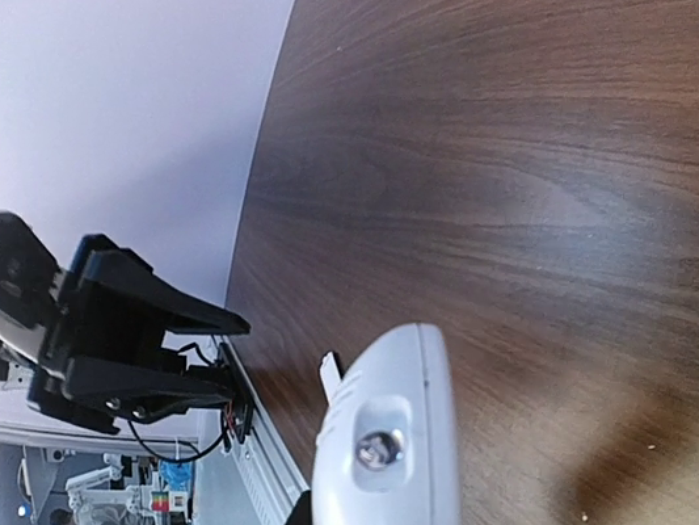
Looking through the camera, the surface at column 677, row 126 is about 5.2 inches away.
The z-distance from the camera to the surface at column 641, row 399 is 5.3 inches.
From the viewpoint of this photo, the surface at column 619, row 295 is 5.9 inches away.
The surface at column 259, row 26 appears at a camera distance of 27.2 inches.
